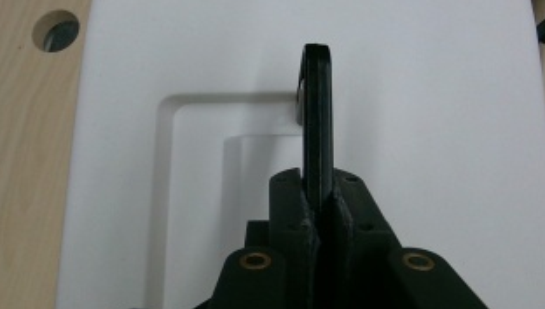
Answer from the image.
i need the depth for the surface at column 385, row 278
I need it in centimeters. -> Somewhere near 7.2 cm.
Tell me how much more distant the surface at column 46, row 123 is than the surface at column 346, row 220. I need it in centimeters. -> Looks like 28.6 cm.
The surface at column 70, row 60 vs the surface at column 306, row 301: is the first one farther from the camera? -> Yes
From the camera, how far is the surface at column 58, row 95 (centimeters)? -> Looks like 37.5 cm.
Distance of the surface at column 346, row 220 relative to the surface at column 46, row 123 (centimeters)? -> 37.1 cm or so.
distance from camera to the surface at column 88, row 6 (centimeters)? -> Roughly 40.8 cm from the viewpoint.
